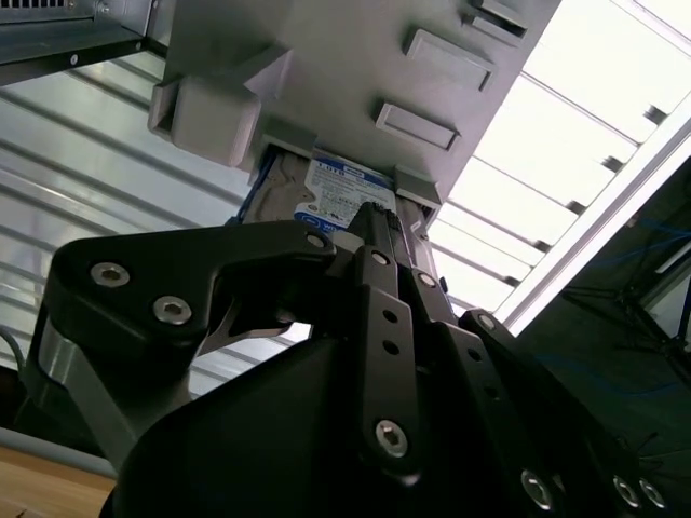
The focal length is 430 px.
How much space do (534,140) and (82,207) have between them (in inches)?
14.07

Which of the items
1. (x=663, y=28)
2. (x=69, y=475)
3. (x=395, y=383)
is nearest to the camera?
(x=395, y=383)

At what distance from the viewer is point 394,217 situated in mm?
162

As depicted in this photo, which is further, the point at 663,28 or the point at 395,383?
the point at 663,28

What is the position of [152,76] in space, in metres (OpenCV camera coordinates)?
(-0.132, -0.124, 0.292)

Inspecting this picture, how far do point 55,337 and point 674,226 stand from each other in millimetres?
1463

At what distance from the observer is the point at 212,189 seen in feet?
1.099

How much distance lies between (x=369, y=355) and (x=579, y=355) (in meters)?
1.641

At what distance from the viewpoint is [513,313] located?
1.272 feet

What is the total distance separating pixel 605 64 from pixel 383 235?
0.787 ft

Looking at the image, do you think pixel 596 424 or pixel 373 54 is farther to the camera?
pixel 373 54

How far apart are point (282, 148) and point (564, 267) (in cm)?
25.5

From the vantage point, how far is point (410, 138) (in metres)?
0.291

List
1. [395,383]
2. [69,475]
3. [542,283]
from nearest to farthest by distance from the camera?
[395,383]
[542,283]
[69,475]

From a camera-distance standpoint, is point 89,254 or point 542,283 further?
point 542,283

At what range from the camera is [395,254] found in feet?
0.450

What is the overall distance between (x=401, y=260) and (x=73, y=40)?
20.1cm

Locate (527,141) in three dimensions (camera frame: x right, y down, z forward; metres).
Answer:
(0.132, -0.083, 0.307)

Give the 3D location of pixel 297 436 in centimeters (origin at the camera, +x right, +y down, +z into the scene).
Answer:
(-0.7, 2.8, 6.6)

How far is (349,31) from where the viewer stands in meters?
0.267

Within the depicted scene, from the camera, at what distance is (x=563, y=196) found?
1.078 ft

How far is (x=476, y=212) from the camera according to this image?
33.8cm

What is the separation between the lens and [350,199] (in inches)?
9.92
